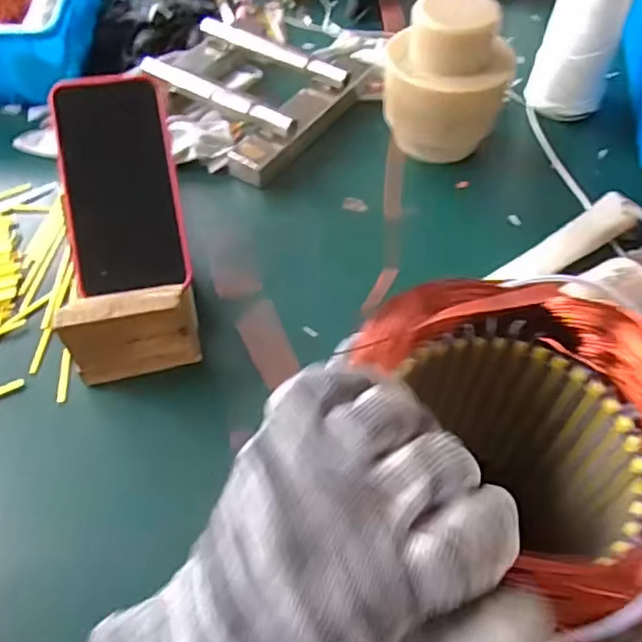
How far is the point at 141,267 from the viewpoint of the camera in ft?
1.497

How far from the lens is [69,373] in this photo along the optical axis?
0.431 meters

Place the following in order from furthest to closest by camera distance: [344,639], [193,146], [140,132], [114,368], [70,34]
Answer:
[70,34]
[193,146]
[140,132]
[114,368]
[344,639]

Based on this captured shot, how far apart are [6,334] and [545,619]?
425 mm

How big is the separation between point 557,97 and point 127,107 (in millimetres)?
413

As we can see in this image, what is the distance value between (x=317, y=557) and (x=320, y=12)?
2.466 feet

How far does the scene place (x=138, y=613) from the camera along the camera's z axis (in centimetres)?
20.9

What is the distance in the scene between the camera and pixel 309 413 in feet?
0.615

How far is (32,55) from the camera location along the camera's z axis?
1.957 feet

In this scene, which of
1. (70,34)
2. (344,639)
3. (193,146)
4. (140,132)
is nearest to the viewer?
(344,639)

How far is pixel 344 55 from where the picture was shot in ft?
2.178

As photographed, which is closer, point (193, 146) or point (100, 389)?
point (100, 389)

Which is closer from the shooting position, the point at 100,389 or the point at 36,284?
the point at 100,389

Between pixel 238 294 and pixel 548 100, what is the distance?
15.02 inches

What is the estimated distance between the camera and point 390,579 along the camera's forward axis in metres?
0.156

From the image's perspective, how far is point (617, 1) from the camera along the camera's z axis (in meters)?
0.534

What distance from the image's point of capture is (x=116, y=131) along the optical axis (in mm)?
451

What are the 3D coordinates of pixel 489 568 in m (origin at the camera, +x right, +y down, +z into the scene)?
(0.045, 0.065, 0.159)

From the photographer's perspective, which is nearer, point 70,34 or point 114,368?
point 114,368

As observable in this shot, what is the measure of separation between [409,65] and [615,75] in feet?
0.913

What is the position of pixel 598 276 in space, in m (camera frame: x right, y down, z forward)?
(0.198, -0.031, 0.429)

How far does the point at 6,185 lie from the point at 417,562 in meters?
0.548

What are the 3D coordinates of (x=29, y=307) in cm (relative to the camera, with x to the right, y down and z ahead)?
(-22.6, -1.1, 47.0)
